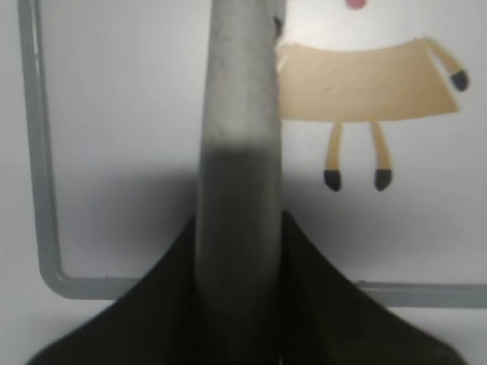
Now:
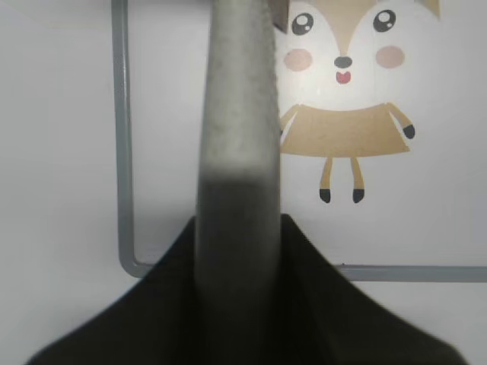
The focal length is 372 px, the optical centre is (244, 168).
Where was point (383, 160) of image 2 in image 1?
[418, 124]
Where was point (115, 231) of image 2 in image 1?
[36, 233]
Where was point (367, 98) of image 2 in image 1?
[395, 30]
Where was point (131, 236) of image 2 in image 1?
[55, 240]
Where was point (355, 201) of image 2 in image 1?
[379, 187]
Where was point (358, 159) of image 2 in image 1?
[382, 124]
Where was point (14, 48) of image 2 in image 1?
out of view
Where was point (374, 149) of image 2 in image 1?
[405, 109]
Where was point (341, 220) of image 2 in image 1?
[354, 216]
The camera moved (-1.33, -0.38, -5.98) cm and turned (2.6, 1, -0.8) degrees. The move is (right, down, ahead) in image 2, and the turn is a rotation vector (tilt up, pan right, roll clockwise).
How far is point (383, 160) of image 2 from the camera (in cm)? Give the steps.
In image 1: (418, 124)
Lens distortion: small
With the camera's turn undone = (418, 124) rotated by (-2.6, -1, 0.8) degrees = (410, 144)
Shift in x = 410 - 383 = 27 px
Pixels from centre = 410 - 244 = 166 px
Depth = (focal length × move right - pixels from centre × move ahead) / shift = (372 × (-1.33) - 166 × (-5.98)) / 27 = (-494.76 - (-992.68)) / 27 = 497.92 / 27 = 18.4 cm
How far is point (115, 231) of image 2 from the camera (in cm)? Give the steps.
In image 1: (36, 233)
Lens distortion: small
With the camera's turn undone = (36, 233) rotated by (-2.6, -1, 0.8) degrees = (24, 248)
Shift in x = 24 - 115 = -91 px
Pixels from centre = 24 - 244 = -220 px
Depth = (focal length × move right - pixels from centre × move ahead) / shift = (372 × (-1.33) - (-220) × (-5.98)) / (-91) = (-494.76 - 1315.6) / (-91) = -1810.36 / (-91) = 19.9 cm
